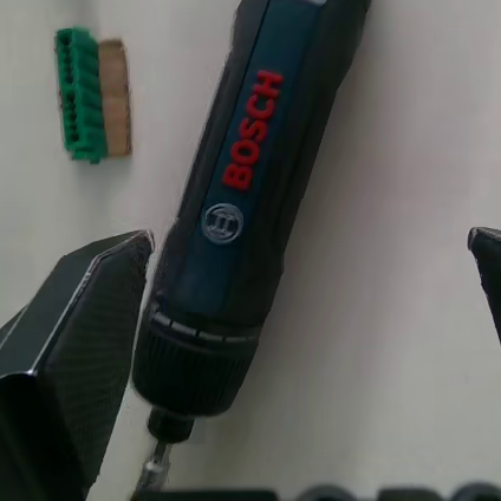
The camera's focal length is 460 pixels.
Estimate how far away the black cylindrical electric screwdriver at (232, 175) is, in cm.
13.4
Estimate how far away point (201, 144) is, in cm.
13.4
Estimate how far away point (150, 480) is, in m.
0.143
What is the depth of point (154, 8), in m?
0.172
